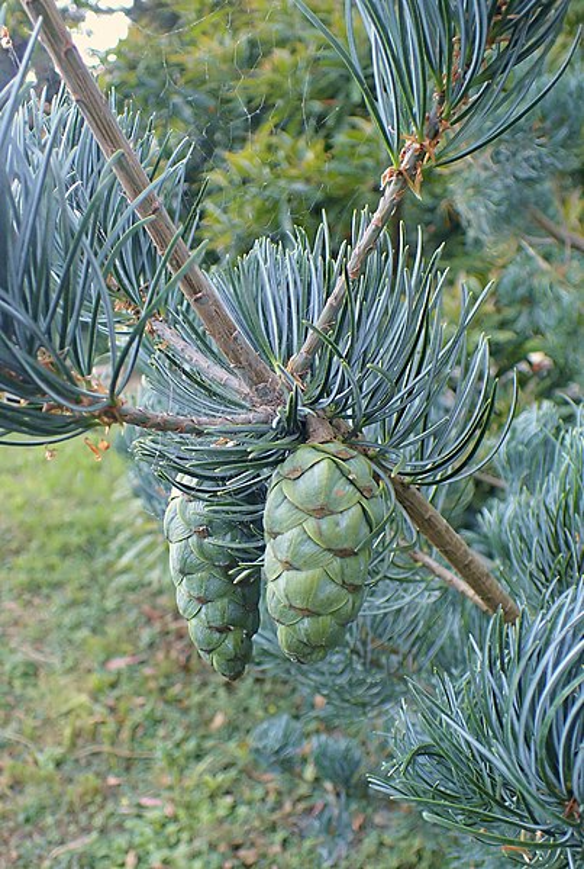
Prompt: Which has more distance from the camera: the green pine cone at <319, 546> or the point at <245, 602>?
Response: The point at <245, 602>.

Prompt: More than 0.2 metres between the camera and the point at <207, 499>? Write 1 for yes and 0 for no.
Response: 1

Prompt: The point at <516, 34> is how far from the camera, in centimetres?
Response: Around 36.5 centimetres.

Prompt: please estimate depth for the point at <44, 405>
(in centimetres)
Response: Around 33.4 centimetres.

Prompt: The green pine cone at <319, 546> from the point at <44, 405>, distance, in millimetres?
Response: Around 87 millimetres.

